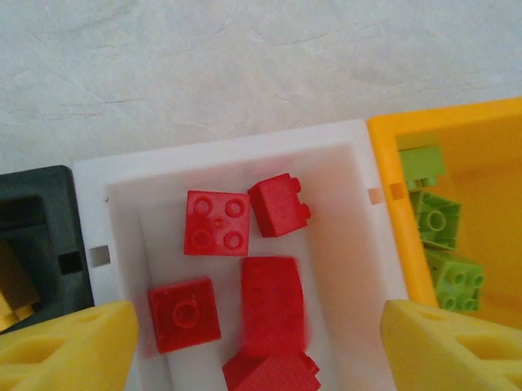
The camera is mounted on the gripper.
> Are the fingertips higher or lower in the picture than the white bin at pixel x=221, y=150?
lower
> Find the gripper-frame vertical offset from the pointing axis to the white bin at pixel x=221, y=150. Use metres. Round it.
0.03 up
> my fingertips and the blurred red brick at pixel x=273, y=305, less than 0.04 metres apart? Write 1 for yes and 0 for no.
0
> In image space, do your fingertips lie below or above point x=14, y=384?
above
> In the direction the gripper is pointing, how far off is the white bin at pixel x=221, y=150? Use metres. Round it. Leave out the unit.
0.05
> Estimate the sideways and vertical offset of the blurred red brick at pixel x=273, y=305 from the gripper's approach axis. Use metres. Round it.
0.01 right, 0.04 down
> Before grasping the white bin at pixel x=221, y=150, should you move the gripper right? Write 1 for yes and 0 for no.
0
